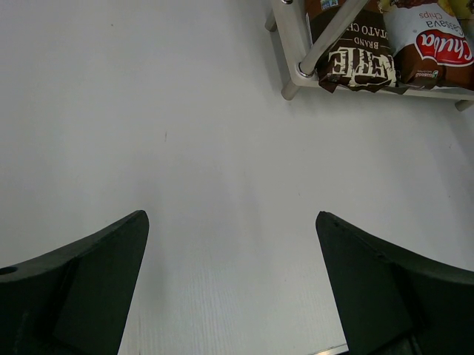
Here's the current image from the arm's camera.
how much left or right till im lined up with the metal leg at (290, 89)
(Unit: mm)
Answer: right: 89 millimetres
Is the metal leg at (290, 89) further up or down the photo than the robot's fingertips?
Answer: up
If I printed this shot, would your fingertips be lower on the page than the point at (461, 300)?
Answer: no
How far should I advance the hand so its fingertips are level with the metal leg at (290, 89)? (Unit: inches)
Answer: 14 inches
